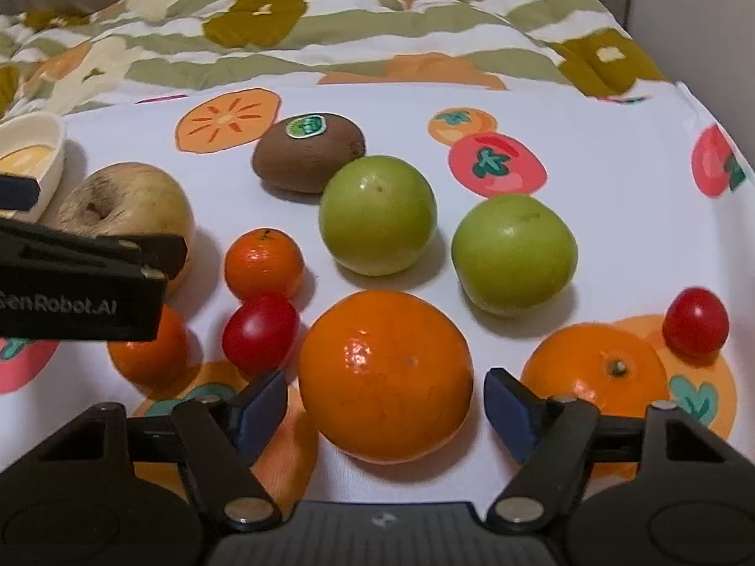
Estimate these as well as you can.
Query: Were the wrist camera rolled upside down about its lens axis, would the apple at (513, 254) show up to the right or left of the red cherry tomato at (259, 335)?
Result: left
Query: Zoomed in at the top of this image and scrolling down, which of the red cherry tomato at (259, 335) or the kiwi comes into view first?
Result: the kiwi
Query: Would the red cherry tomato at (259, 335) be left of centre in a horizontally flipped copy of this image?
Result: no
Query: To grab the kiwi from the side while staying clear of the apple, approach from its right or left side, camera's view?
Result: left
